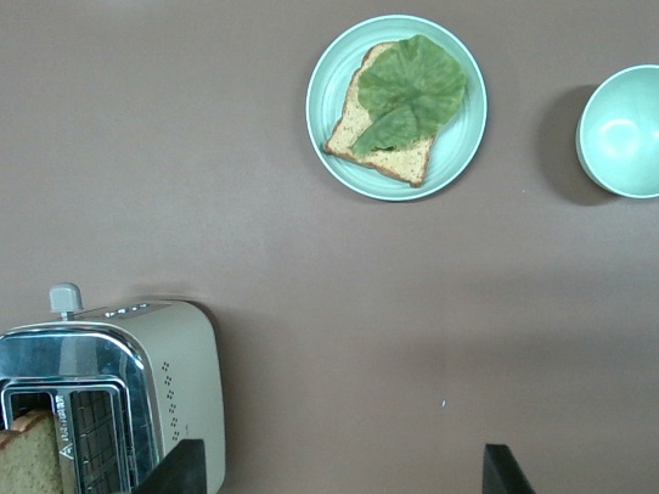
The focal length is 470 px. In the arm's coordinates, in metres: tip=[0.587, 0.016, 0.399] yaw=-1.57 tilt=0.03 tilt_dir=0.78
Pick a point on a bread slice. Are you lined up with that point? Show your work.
Bread slice: pixel (404, 164)
Where the gripper would land: (374, 322)
Error right in the picture ~ 0.036 m
Error up in the picture ~ 0.178 m
Picture right, in the arm's axes = (cos(yaw), sin(yaw)) = (cos(-1.57), sin(-1.57)) = (0.001, -1.000)
Picture up, in the arm's axes = (-sin(yaw), cos(yaw)) = (1.000, 0.001)
Move = error right * picture right + error up * picture up = 0.036 * (0.001, -1.000) + 0.178 * (1.000, 0.001) = (0.178, -0.036) m
New position = tip + move = (0.587, 0.016) + (0.178, -0.036) = (0.765, -0.020) m
Distance to move = sqrt(0.178**2 + (-0.036)**2) = 0.182 m
Lined up (within 0.02 m)? 0.182 >= 0.02, so no
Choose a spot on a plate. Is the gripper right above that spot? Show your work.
Plate: pixel (458, 140)
Where the gripper would land: (374, 322)
Error right in the picture ~ 0.099 m
Error up in the picture ~ 0.207 m
Picture right, in the arm's axes = (cos(yaw), sin(yaw)) = (cos(-1.57), sin(-1.57)) = (0.001, -1.000)
Picture up, in the arm's axes = (-sin(yaw), cos(yaw)) = (1.000, 0.001)
Move = error right * picture right + error up * picture up = 0.099 * (0.001, -1.000) + 0.207 * (1.000, 0.001) = (0.207, -0.099) m
New position = tip + move = (0.587, 0.016) + (0.207, -0.099) = (0.794, -0.083) m
Distance to move = sqrt(0.207**2 + (-0.099)**2) = 0.229 m
Lined up (within 0.02 m)? 0.229 >= 0.02, so no
